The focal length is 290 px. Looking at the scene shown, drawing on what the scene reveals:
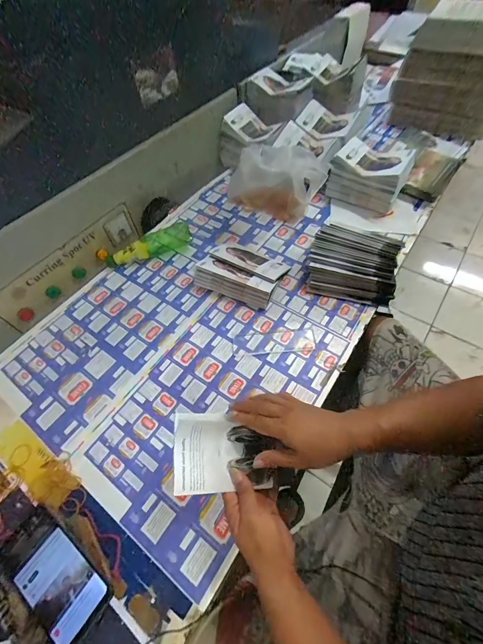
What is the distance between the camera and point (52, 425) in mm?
530

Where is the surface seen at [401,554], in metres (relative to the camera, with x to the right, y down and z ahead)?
(0.192, 0.279, 0.351)

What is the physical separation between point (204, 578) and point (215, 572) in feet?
0.055

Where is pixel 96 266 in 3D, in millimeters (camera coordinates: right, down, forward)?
(-383, -145, 769)

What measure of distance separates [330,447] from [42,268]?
2.298 ft

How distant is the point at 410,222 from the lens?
2.615ft

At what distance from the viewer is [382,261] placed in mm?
625

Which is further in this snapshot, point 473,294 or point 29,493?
point 473,294

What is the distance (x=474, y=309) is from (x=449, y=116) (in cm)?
92.0

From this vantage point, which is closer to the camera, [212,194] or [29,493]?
[29,493]

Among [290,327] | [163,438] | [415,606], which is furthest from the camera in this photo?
[290,327]

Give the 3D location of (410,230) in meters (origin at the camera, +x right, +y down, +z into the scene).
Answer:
(0.450, -0.243, 0.778)

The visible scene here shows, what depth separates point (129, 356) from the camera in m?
0.599

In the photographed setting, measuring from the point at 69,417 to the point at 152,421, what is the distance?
15.5cm

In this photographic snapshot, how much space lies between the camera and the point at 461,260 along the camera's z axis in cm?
175.0

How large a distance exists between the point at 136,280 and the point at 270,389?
1.372ft

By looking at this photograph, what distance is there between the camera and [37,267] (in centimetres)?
66.0

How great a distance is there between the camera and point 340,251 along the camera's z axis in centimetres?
65.1

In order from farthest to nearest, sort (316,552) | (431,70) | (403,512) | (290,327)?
1. (431,70)
2. (290,327)
3. (316,552)
4. (403,512)

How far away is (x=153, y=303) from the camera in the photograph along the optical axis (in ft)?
2.199

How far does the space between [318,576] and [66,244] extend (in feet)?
2.618

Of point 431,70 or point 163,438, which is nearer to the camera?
point 163,438

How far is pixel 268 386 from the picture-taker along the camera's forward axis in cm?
54.6
